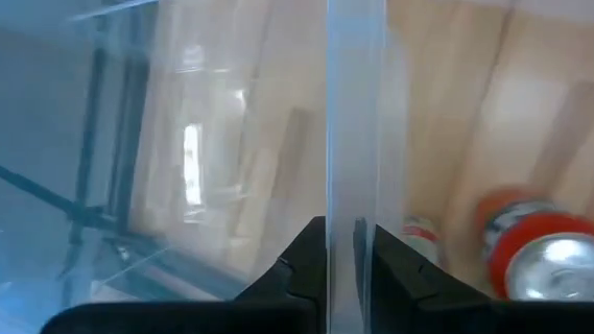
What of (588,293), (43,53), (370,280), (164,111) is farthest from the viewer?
(164,111)

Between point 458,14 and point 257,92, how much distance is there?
0.197 meters

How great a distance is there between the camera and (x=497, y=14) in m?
0.264

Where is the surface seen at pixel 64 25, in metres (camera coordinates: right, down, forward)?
(-0.217, -0.132, 0.325)

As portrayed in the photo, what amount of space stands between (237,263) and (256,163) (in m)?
0.117

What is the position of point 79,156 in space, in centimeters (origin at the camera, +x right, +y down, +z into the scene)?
(-21.1, -1.0, 33.6)

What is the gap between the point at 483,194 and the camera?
279 millimetres

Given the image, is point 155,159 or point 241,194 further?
point 155,159

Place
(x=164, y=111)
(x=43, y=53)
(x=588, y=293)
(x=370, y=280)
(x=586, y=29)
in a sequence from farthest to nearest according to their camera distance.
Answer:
(x=164, y=111) > (x=43, y=53) > (x=586, y=29) > (x=588, y=293) > (x=370, y=280)

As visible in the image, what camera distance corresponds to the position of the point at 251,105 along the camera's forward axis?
355 mm

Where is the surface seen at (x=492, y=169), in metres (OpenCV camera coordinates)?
(0.164, 0.002, 0.275)

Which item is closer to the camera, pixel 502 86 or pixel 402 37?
pixel 502 86

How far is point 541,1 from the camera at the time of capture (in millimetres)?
252

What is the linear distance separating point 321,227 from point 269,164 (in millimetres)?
260

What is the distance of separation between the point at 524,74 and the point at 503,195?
99 mm

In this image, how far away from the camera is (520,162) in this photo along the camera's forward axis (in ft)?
0.875

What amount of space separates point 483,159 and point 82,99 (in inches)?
14.57

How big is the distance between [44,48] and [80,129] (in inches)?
3.24

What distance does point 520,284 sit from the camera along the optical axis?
170 mm

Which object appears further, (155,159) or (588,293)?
(155,159)

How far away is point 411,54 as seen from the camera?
0.954ft

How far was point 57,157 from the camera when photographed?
0.335m

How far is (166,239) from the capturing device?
41.7 cm
